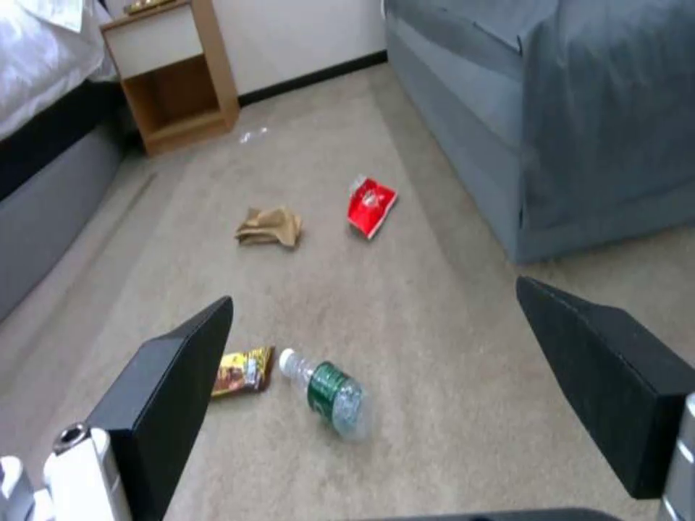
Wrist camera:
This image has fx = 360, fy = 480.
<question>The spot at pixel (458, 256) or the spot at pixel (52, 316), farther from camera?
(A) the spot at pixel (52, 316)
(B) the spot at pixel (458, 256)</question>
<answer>(A) the spot at pixel (52, 316)</answer>
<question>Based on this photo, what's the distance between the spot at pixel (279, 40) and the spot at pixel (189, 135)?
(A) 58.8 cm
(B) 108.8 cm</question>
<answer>(A) 58.8 cm</answer>
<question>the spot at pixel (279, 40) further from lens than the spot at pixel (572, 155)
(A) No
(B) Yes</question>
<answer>(B) Yes</answer>
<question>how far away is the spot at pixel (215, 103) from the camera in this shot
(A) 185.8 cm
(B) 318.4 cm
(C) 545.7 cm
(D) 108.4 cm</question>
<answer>(A) 185.8 cm</answer>
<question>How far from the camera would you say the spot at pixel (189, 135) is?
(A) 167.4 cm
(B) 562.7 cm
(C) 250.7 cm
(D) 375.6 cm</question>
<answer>(A) 167.4 cm</answer>
